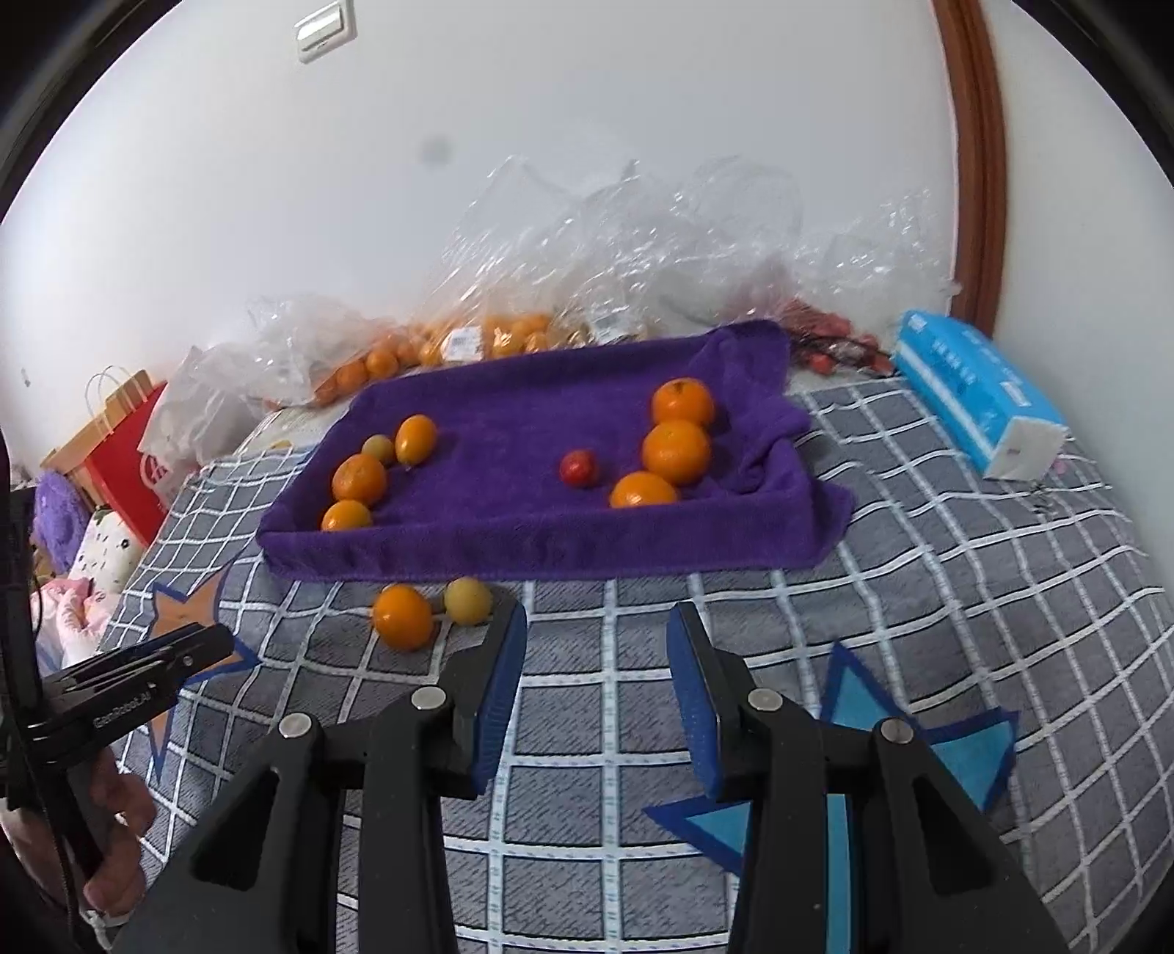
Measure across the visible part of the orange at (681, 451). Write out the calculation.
Physical span ≈ 4.0 cm
Edges: (648, 433), (708, 467)
Span in the image = √((708 - 648)² + (467 - 433)²) = 69 px
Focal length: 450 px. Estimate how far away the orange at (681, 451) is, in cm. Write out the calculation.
Distance from the camera = focal length × physical span / span in the image = 450 × 4.0 / 69 = 26.1 cm
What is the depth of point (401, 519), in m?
0.281
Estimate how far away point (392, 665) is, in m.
0.201
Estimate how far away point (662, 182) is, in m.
0.410
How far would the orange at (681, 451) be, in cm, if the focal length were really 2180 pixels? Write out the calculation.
Distance from the camera = focal length × physical span / span in the image = 2180 × 4.0 / 69 = 126.4 cm
